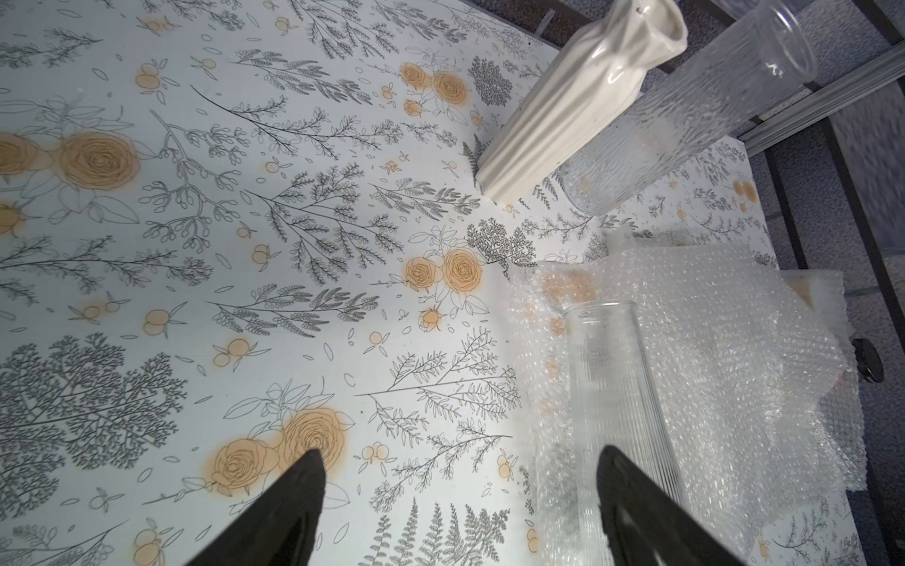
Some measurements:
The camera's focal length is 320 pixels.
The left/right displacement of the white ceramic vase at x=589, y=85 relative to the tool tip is 3.4 inches right.
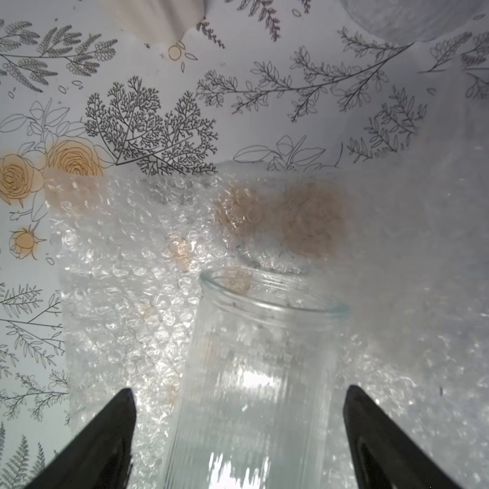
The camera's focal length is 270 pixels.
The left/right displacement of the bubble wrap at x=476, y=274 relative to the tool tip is 5.0 inches right.
